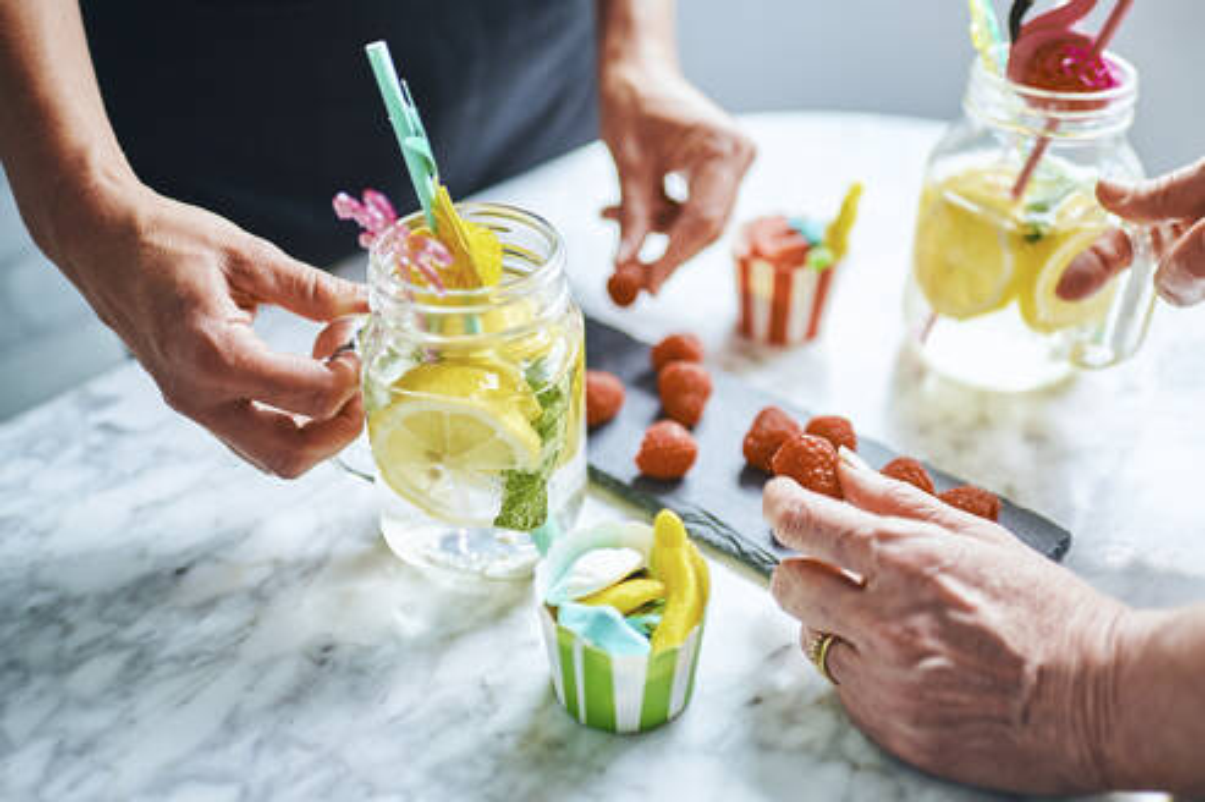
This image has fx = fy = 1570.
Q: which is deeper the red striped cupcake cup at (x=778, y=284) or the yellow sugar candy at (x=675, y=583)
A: In terms of distance to the camera, between the red striped cupcake cup at (x=778, y=284) and the yellow sugar candy at (x=675, y=583) the larger belongs to the red striped cupcake cup.
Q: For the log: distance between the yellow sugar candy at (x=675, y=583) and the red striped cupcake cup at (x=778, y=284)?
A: The actual distance between the yellow sugar candy at (x=675, y=583) and the red striped cupcake cup at (x=778, y=284) is close to 225 millimetres.
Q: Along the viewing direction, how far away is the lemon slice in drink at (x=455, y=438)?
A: In this image, the depth of the lemon slice in drink at (x=455, y=438) is roughly 540 millimetres.
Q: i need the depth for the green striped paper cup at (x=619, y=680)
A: The distance between the lens and the green striped paper cup at (x=619, y=680) is 524 millimetres.
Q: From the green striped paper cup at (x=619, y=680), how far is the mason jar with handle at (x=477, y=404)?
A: From the green striped paper cup at (x=619, y=680) to the mason jar with handle at (x=477, y=404) it is 104 millimetres.
